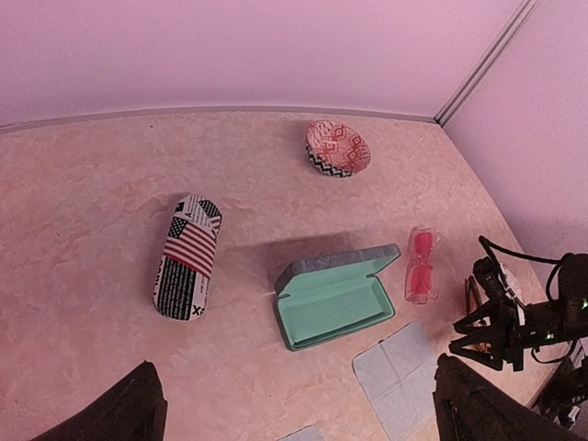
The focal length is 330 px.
Which of these is closer to the viewer: the surface at x=471, y=278 or the surface at x=237, y=375? Reply in plain English.
Answer: The surface at x=237, y=375, by the look of it.
The surface at x=27, y=152 vs the surface at x=288, y=81, which is nearer the lens? Reply in plain English.
Answer: Looks like the surface at x=27, y=152.
Which one is closer up, the surface at x=134, y=300 or the surface at x=548, y=67? Reply in plain English.
Answer: The surface at x=134, y=300 is closest.
